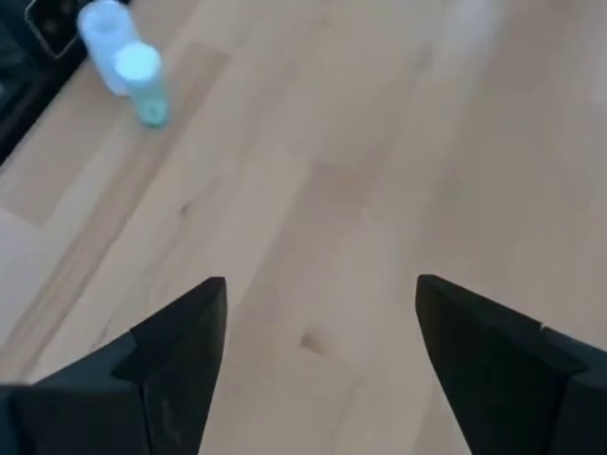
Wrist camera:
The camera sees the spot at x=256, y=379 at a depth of two hundred sixty-three millimetres.
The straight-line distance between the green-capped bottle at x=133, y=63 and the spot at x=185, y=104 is sixty-six millimetres.
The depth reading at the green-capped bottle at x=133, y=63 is two hundred forty millimetres.
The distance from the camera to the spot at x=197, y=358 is seventy-seven millimetres.
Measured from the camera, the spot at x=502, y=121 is three hundred forty-one millimetres away.
